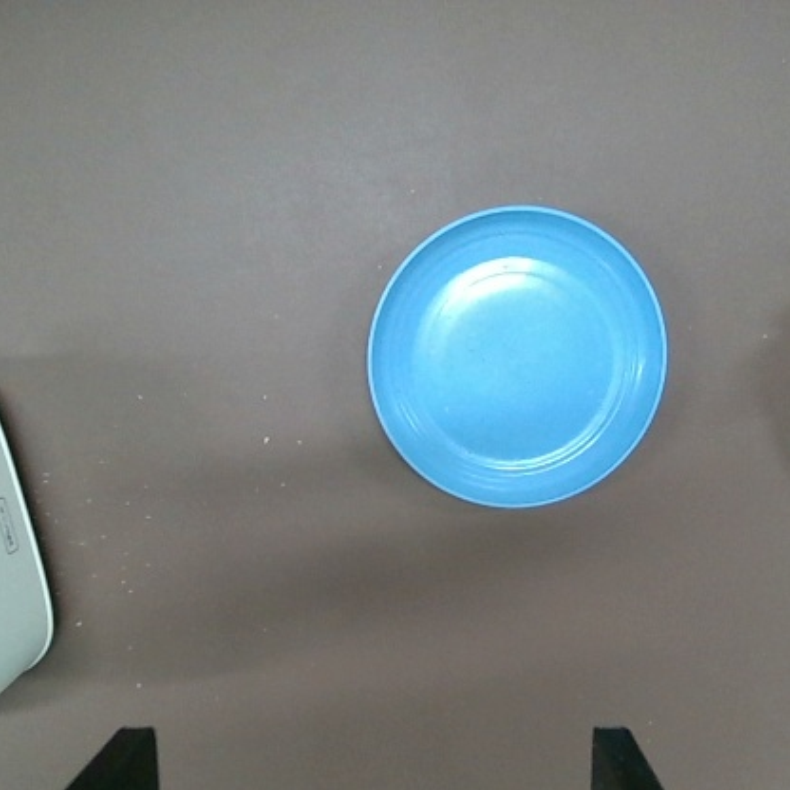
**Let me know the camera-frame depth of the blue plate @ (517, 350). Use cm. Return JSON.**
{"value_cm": 50.1}

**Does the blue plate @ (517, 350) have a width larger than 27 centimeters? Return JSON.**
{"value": false}

